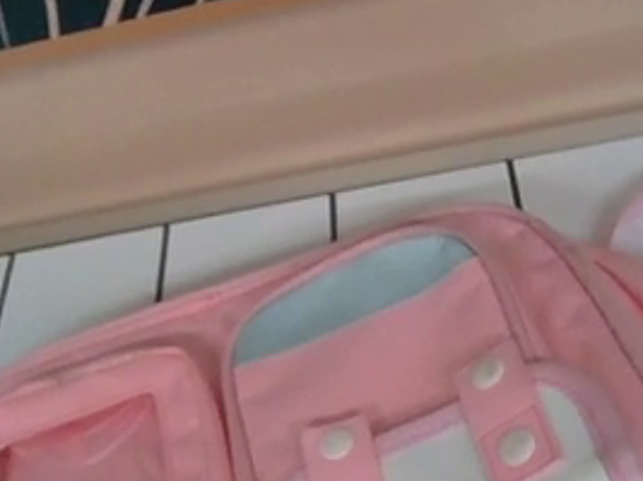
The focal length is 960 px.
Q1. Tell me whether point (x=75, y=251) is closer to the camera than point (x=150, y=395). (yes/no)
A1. No

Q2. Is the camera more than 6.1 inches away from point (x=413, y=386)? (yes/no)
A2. Yes

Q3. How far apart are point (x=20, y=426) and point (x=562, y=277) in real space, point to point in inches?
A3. 9

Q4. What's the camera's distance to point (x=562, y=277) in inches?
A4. 14

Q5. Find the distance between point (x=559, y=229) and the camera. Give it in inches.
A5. 19

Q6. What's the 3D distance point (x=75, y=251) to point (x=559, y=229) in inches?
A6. 11

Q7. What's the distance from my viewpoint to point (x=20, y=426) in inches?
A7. 16

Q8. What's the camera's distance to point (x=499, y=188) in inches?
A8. 20

